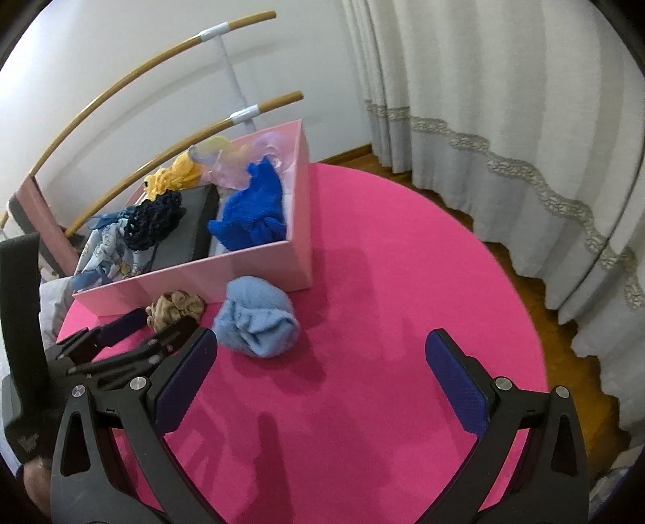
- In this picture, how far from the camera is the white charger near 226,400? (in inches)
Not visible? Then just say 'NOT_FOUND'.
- NOT_FOUND
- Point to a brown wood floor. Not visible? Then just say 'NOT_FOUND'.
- 533,292
